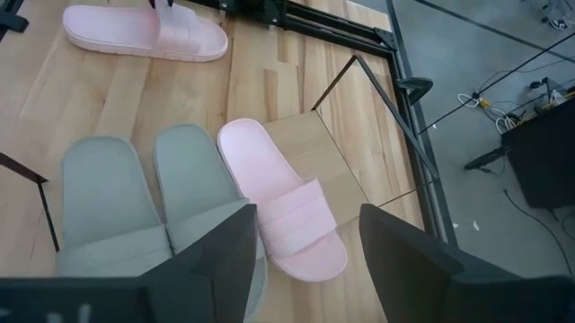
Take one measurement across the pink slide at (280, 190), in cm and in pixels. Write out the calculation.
True size ≈ 24.3 cm
Opposite edges: (247, 119), (322, 280)
Apparent size = sqrt((322 - 247)^2 + (280 - 119)^2) = 178 px
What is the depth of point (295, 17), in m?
0.669
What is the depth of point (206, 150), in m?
0.390
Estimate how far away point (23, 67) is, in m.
0.426
